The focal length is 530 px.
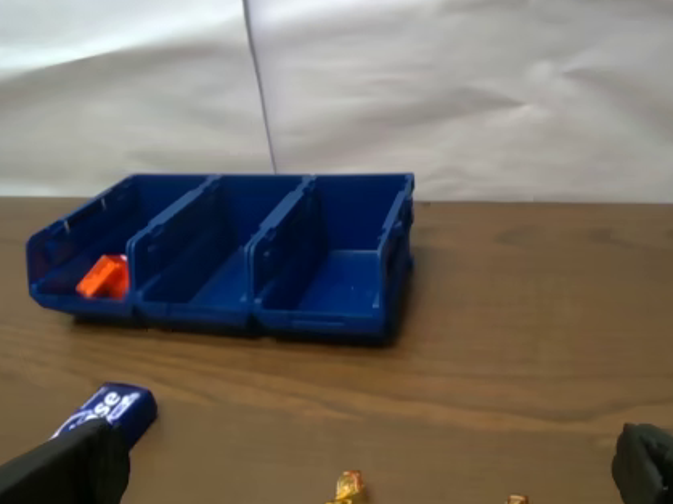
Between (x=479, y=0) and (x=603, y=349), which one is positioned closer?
(x=603, y=349)

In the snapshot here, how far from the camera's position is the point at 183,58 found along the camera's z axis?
0.601 metres

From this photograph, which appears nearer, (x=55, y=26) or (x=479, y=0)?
(x=479, y=0)

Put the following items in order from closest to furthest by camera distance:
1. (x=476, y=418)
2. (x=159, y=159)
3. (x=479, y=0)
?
1. (x=476, y=418)
2. (x=479, y=0)
3. (x=159, y=159)

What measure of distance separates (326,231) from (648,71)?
0.339m

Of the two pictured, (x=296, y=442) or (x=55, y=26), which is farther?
(x=55, y=26)

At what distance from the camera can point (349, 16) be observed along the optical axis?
20.83 inches

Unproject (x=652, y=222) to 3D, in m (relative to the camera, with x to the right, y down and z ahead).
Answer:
(0.318, -0.030, 0.504)

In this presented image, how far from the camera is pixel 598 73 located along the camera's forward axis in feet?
1.599

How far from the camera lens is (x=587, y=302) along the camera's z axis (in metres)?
0.403

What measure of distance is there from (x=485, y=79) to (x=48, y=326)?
1.522 feet

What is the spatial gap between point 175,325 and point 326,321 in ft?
0.439

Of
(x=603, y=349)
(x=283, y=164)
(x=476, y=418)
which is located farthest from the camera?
(x=283, y=164)

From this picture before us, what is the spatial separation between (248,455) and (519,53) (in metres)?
0.429

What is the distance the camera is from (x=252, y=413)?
0.347m

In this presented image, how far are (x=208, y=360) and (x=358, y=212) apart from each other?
7.45 inches

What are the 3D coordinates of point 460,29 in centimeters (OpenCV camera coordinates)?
(12.0, -21.5, 50.4)

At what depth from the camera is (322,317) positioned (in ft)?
1.231

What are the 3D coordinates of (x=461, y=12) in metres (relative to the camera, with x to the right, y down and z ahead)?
(0.120, -0.229, 0.497)

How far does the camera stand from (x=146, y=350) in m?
0.421

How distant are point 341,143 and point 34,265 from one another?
1.054ft

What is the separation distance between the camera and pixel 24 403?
1.260 ft

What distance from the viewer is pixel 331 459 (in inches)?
11.96
